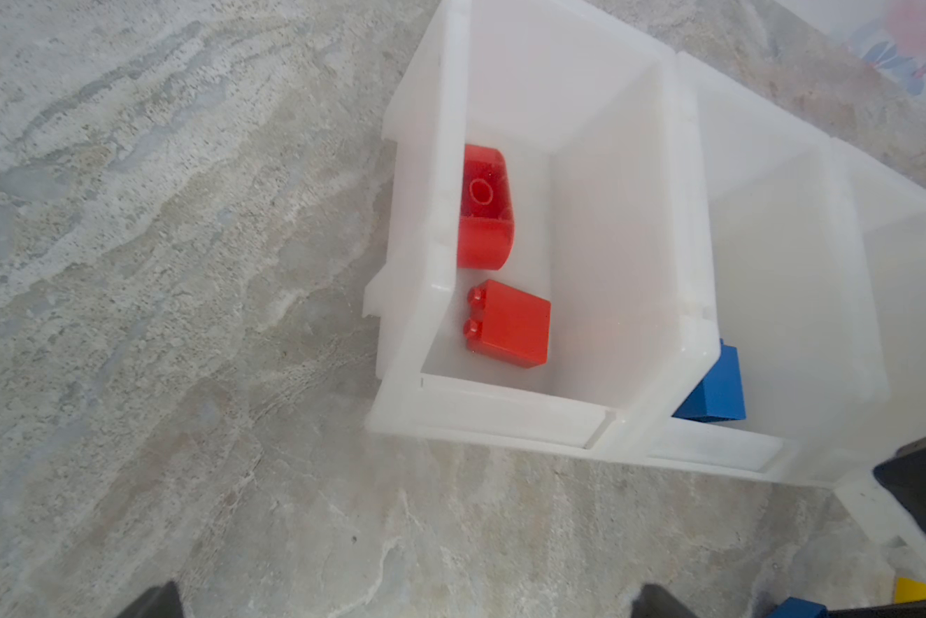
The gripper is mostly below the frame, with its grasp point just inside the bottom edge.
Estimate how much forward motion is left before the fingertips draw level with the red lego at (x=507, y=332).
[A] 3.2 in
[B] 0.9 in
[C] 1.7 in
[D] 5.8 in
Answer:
[D] 5.8 in
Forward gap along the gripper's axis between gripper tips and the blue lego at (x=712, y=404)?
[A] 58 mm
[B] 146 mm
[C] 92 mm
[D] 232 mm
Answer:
[B] 146 mm
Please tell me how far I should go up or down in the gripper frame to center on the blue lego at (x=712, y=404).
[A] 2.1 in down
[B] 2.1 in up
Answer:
[A] 2.1 in down
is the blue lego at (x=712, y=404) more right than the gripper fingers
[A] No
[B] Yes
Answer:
[B] Yes
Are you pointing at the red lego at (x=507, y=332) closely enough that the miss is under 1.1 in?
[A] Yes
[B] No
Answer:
[B] No
